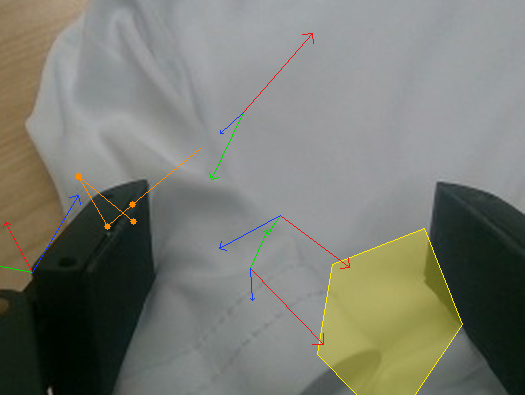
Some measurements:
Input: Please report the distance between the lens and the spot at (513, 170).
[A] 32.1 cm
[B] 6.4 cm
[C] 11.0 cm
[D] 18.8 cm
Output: C
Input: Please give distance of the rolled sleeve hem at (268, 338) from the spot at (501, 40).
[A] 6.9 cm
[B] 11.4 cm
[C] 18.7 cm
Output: B
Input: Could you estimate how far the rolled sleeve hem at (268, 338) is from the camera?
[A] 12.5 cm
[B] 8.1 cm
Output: B
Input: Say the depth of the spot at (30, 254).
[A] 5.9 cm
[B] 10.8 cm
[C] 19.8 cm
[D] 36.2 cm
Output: B
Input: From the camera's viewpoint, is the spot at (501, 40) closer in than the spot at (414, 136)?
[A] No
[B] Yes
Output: A
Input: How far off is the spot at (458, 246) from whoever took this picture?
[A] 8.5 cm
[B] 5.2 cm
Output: A
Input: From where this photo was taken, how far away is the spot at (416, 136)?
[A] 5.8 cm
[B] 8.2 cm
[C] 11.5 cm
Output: C
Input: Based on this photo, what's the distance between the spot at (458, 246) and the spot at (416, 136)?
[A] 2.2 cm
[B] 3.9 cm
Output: B
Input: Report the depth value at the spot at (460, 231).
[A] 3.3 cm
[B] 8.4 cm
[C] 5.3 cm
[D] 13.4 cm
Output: B
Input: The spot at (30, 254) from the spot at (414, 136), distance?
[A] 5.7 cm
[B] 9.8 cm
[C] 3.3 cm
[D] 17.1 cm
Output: B
